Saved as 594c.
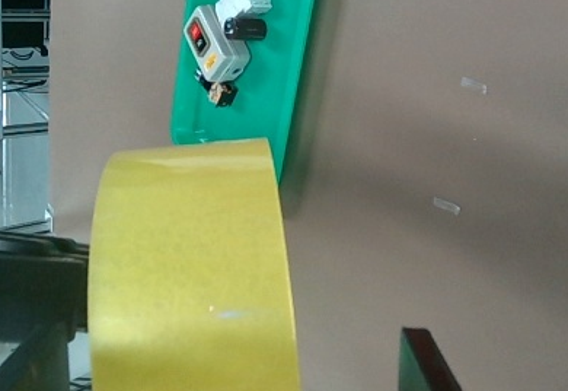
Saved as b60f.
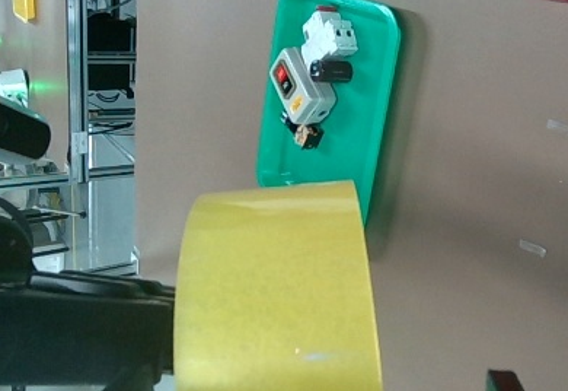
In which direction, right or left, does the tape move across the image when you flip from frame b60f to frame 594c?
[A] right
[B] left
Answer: [B]
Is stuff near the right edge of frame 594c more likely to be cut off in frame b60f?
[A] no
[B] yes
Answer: [B]
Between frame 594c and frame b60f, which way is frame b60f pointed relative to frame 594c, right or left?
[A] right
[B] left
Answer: [B]
